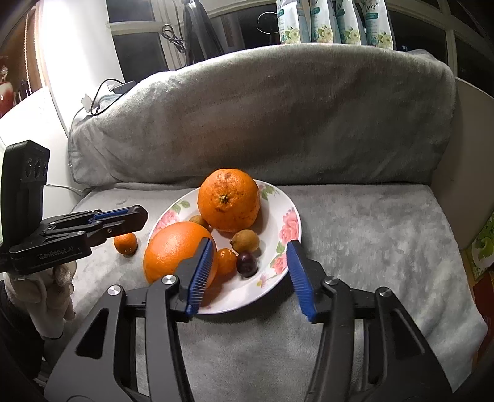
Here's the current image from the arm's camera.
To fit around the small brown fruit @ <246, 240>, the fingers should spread 3.0 cm.
